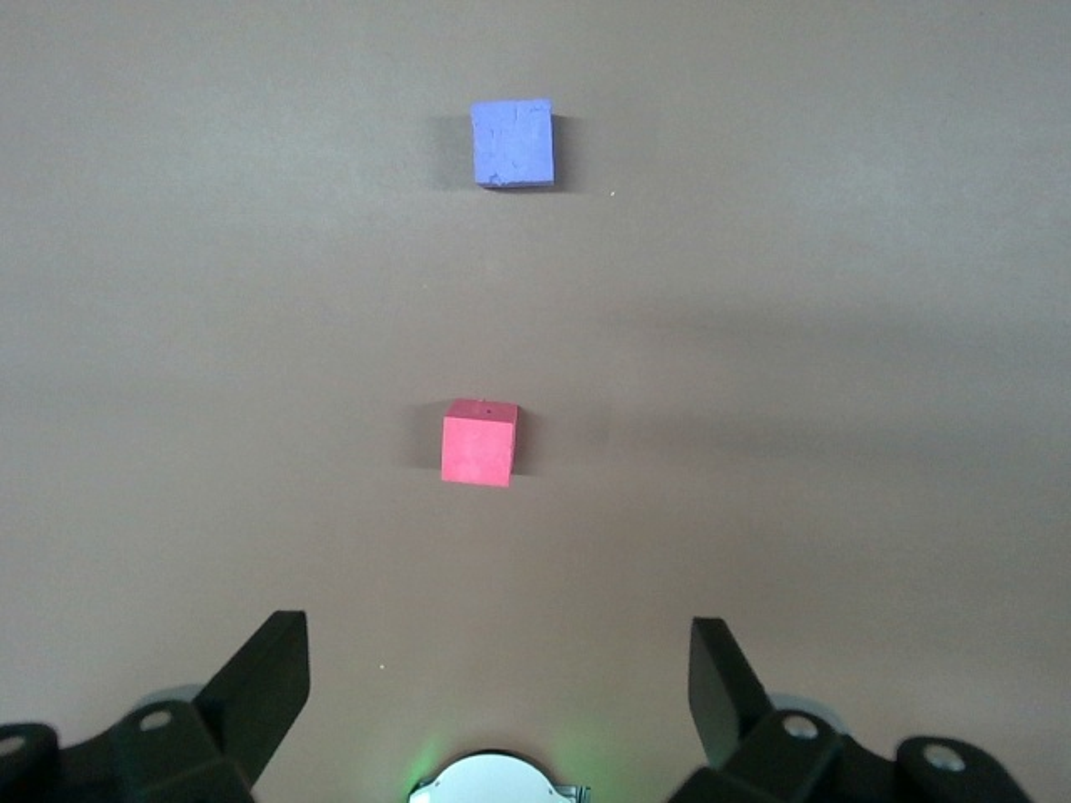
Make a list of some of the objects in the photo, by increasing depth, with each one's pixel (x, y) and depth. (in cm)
1. blue cube: [512, 139], 49.6 cm
2. pink cube: [479, 437], 55.9 cm

